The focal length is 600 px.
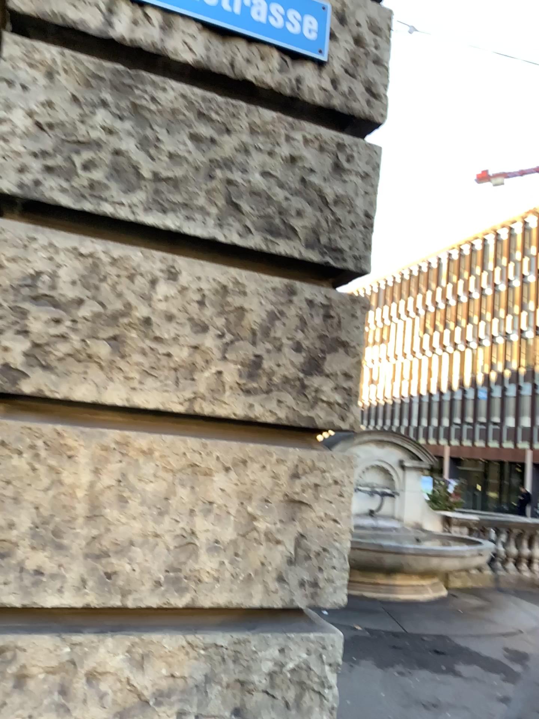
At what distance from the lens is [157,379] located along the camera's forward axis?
5.38ft

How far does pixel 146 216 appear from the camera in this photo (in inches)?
66.4

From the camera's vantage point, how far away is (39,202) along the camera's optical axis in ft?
5.33

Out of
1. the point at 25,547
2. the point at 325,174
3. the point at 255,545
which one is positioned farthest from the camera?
the point at 325,174

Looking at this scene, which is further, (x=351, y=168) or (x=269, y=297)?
(x=351, y=168)

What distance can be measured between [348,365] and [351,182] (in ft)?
1.97

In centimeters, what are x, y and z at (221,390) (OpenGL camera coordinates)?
(-13, -11, -169)

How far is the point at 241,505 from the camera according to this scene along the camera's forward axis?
168 centimetres

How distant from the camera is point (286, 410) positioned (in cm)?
175

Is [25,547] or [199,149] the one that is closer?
[25,547]

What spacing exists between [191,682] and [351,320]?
111 centimetres

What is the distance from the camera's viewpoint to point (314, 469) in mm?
1763

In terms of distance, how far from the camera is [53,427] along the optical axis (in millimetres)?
1534

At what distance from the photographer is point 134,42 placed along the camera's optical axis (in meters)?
1.74

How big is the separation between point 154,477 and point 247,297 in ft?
1.88

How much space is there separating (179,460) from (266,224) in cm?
74

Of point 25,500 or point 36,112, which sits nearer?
point 25,500

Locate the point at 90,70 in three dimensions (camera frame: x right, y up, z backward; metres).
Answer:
(-0.50, 0.79, -1.68)

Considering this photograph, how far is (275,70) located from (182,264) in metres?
0.70

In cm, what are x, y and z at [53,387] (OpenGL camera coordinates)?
(-55, -9, -154)

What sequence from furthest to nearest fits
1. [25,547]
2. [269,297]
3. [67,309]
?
[269,297], [67,309], [25,547]

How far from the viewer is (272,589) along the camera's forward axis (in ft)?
5.51

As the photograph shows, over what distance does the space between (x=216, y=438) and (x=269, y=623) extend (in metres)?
0.54
